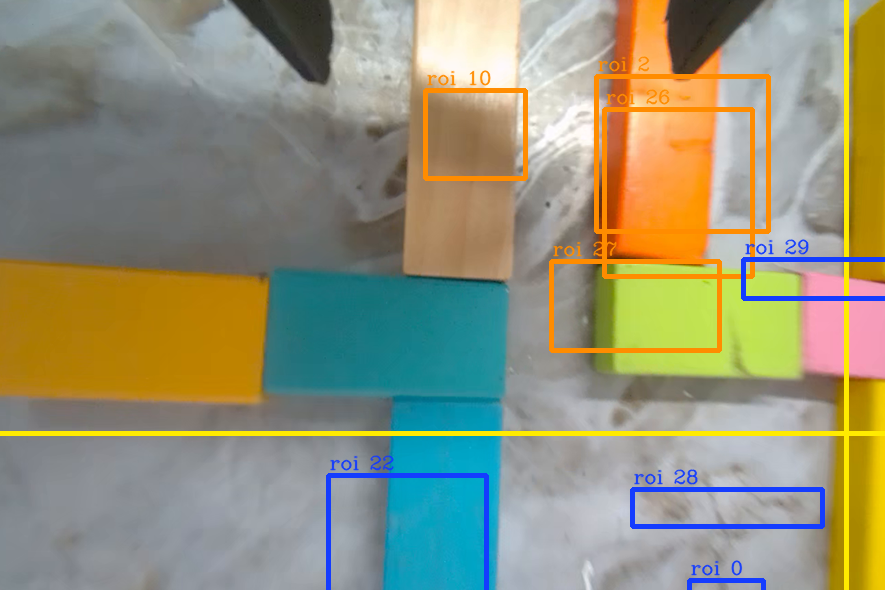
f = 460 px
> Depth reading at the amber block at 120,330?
108 millimetres.
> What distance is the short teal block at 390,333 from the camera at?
118 millimetres.
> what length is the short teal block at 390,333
60 millimetres.
